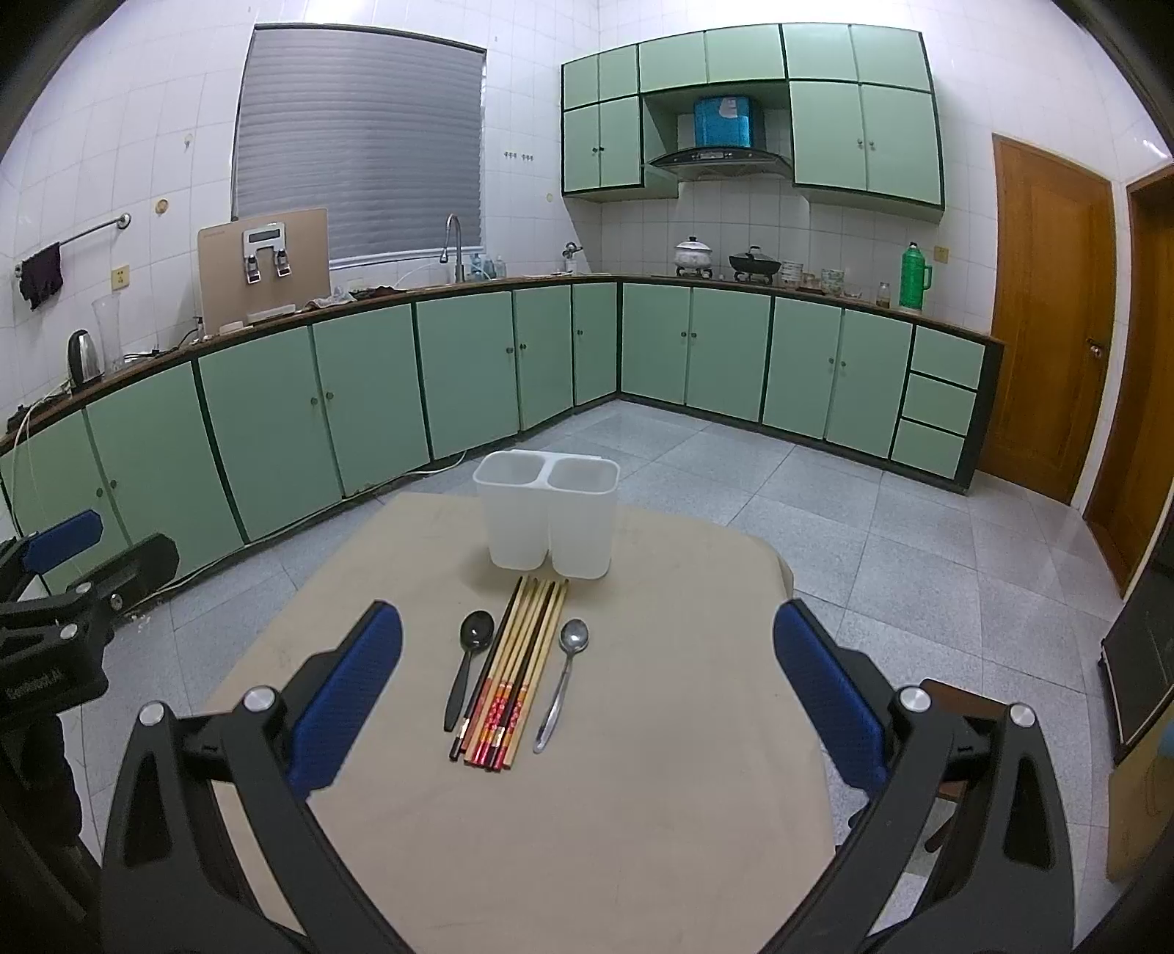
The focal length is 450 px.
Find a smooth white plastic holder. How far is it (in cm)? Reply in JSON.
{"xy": [544, 501], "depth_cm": 45.9}
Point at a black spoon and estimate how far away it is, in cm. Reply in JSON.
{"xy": [478, 624], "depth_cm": 42.7}
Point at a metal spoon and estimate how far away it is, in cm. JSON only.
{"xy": [572, 637], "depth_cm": 42.2}
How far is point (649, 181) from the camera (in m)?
2.250
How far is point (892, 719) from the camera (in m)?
0.063
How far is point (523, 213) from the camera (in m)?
2.418
